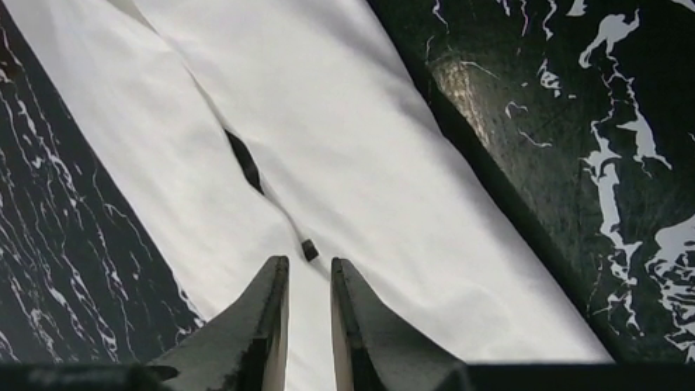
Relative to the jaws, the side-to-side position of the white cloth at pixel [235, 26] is four centimetres left.
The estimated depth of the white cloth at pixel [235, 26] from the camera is twenty-eight centimetres.
